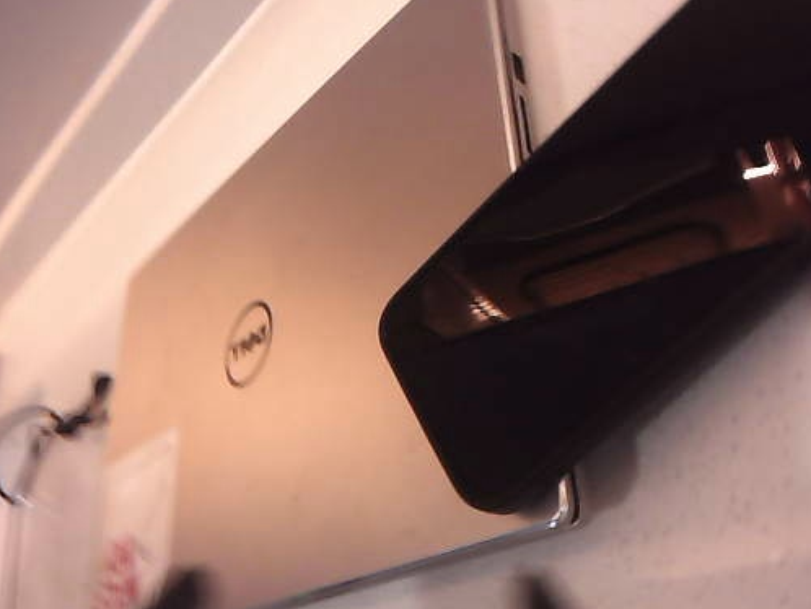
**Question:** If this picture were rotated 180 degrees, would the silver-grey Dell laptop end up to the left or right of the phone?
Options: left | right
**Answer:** right

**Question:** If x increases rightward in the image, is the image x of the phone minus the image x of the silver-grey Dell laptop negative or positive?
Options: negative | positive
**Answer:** positive

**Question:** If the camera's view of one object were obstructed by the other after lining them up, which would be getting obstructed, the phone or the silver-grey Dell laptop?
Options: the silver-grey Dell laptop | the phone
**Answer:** the silver-grey Dell laptop

